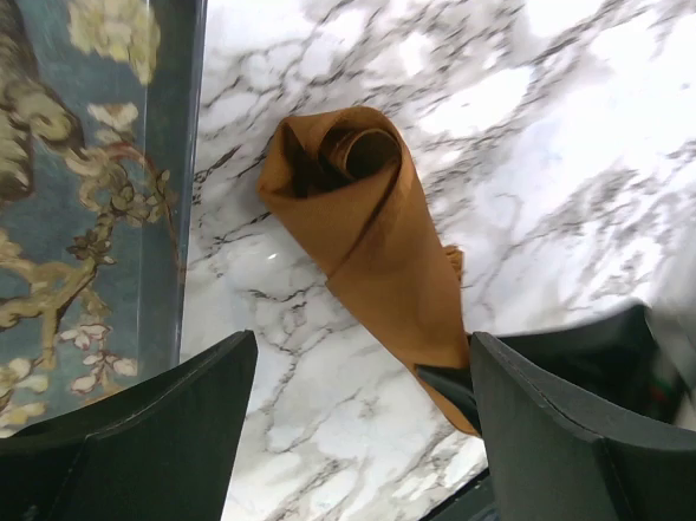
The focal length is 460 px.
The gap from the gripper tips to the dark green patterned tray located at column 71, row 171 is around 10.4 cm.
